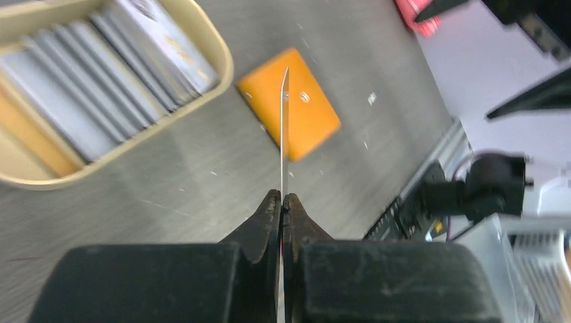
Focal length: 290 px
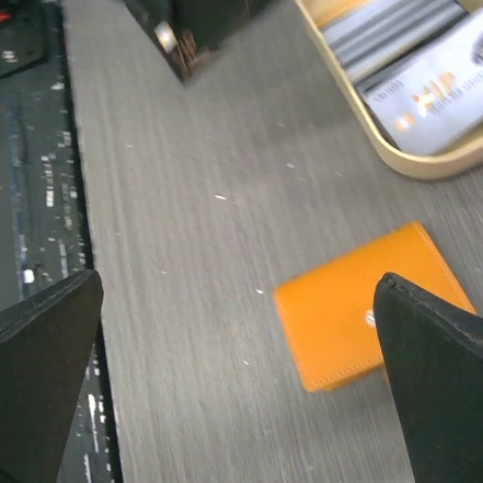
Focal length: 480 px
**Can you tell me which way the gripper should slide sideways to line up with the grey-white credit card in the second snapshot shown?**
Right

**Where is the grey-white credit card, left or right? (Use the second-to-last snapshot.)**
Left

